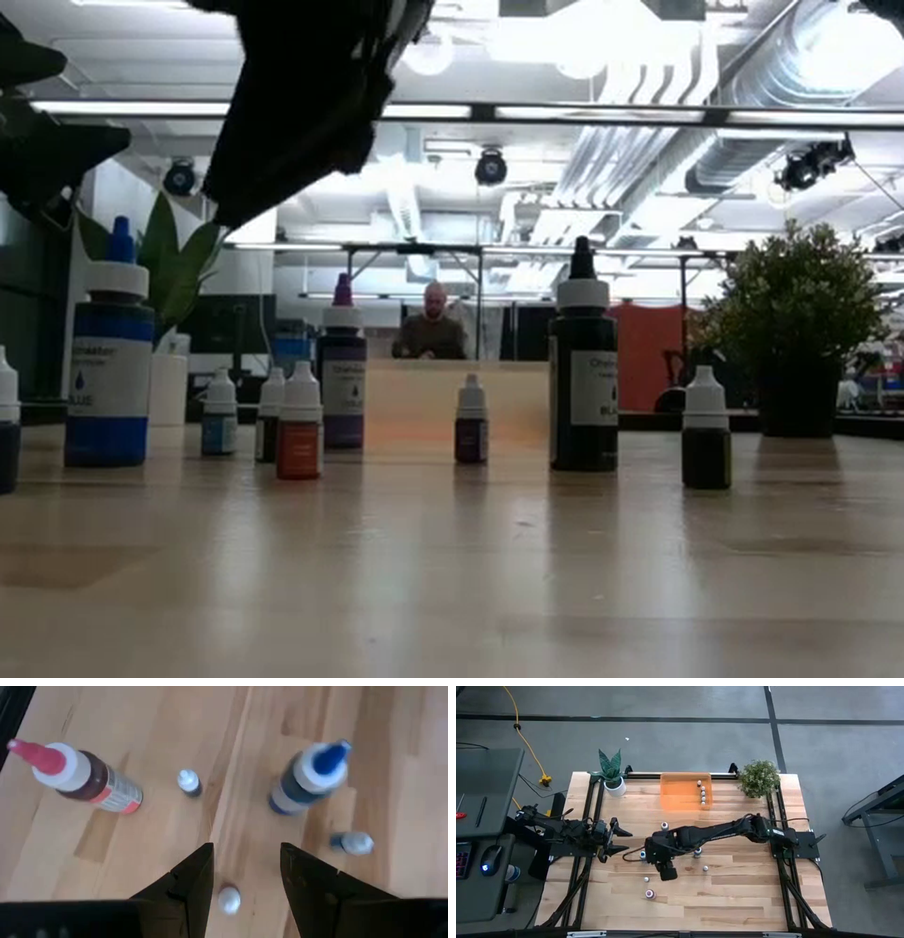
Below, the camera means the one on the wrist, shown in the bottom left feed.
Prompt: Estimate the distance between the fingertips and the red-capped bottle @ (x=77, y=774). Answer in a sentence.
Response: The red-capped bottle @ (x=77, y=774) is 11.3 cm away.

Prompt: Is the blue-capped bottle @ (x=307, y=777) less than 10 cm from the gripper's fingertips?
Response: yep

Prompt: Estimate the left/right move needed to align the gripper with the tiny white-capped bottle @ (x=229, y=899). Answer in a sentence.
Response: I'd say 1.0 cm to the left.

Prompt: Given the gripper's current pointing direction, how far ahead of the fingertips is the tiny white-capped bottle @ (x=229, y=899)? Tell me briefly.
Response: Approx. 4.8 cm.

